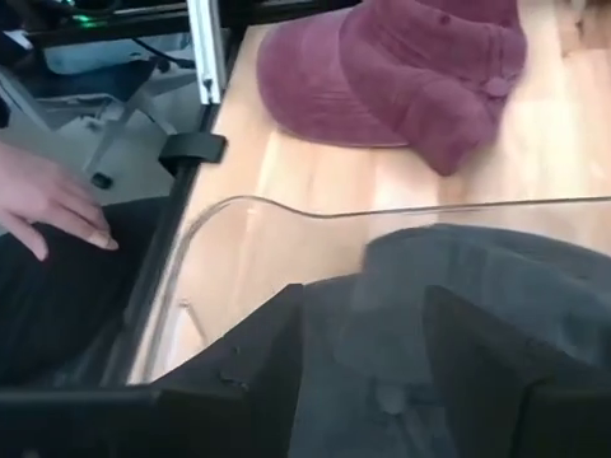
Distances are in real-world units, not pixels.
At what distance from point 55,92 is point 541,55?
54.72 inches

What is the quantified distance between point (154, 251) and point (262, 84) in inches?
6.34

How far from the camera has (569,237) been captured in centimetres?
24.9

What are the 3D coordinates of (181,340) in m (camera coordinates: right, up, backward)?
(-0.085, -0.077, -0.287)

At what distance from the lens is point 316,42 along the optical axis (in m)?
0.32

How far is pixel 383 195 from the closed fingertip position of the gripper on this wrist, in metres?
0.20

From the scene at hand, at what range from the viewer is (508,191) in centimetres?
27.5

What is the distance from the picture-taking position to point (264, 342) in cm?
7.1

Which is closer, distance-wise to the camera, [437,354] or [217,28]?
[437,354]

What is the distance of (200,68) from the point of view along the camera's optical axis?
38.8 centimetres

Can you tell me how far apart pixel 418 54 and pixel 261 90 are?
13.0 cm

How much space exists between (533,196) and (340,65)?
166 mm

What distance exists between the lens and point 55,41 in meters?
0.50

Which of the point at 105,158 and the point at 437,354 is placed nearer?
the point at 437,354

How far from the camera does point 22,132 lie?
5.392ft

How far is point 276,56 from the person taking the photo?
0.33m

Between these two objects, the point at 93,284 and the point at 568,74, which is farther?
the point at 93,284

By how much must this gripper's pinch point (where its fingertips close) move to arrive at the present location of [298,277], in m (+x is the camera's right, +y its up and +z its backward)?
(-0.021, -0.015, -0.178)

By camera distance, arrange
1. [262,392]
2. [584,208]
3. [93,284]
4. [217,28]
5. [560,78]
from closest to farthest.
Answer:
1. [262,392]
2. [584,208]
3. [560,78]
4. [217,28]
5. [93,284]

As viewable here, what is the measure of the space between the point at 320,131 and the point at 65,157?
156.4cm

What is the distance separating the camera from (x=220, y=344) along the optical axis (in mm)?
71

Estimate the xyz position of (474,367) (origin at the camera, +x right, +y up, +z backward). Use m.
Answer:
(0.032, -0.026, -0.076)

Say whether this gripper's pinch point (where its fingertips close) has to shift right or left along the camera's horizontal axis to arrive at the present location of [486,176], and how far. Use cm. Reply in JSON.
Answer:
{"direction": "right", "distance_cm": 11.2}

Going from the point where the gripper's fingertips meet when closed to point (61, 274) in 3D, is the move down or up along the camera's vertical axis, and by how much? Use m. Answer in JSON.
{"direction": "down", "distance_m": 0.043}

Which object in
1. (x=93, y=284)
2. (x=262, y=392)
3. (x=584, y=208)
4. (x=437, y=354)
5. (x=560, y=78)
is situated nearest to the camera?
(x=262, y=392)

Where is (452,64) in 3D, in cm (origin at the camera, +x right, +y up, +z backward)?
(10.9, 12.2, -29.8)

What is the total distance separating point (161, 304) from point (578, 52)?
377 millimetres
